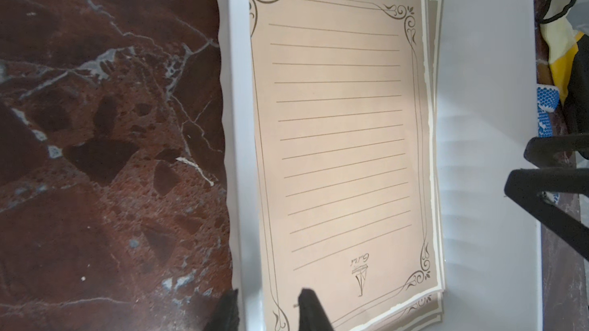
> Which way is the paper @ x=339, y=37 from the fingertips, left or right, and how far?
5.4 cm right
> Is the paper @ x=339, y=37 still farther away than 35 cm along the line the tool tip is pointing?
No
